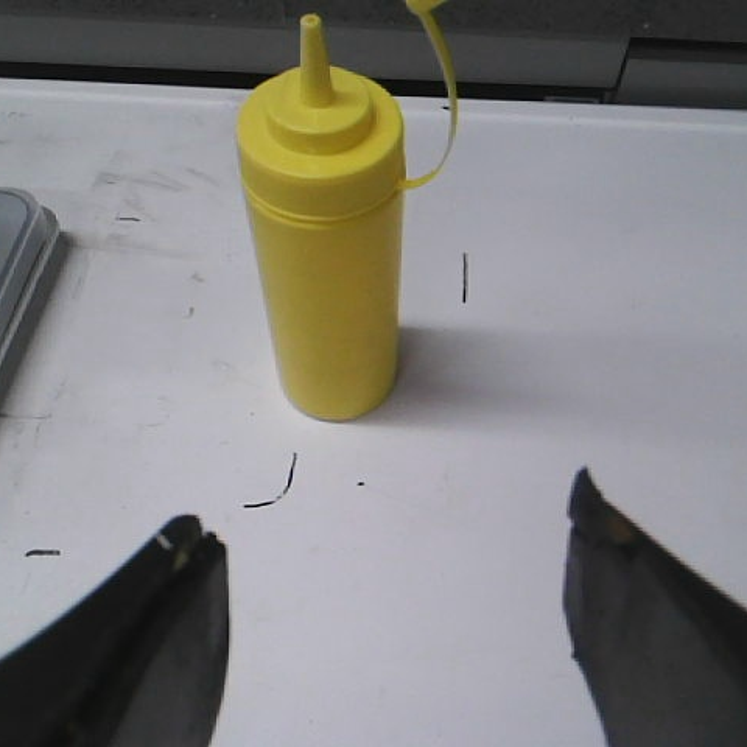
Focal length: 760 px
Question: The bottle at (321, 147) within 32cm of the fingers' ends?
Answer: yes

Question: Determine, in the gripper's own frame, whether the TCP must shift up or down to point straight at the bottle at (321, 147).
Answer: up

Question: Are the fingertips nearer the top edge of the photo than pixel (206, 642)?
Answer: yes

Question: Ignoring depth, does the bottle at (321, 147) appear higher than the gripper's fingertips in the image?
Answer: yes

